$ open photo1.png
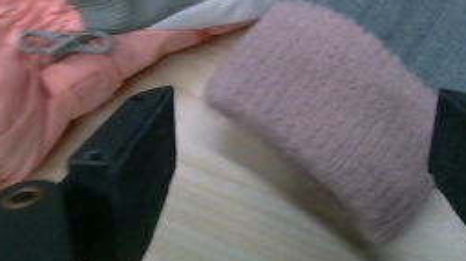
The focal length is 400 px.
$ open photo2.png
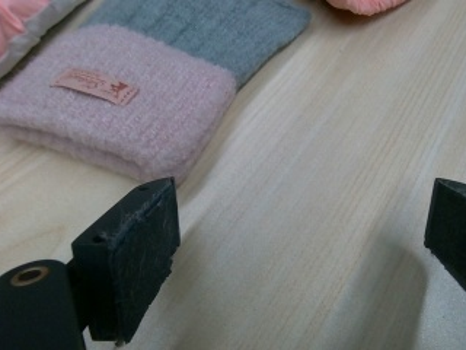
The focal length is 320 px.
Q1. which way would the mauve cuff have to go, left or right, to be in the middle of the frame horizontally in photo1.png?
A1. left

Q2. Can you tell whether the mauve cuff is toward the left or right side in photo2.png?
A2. left

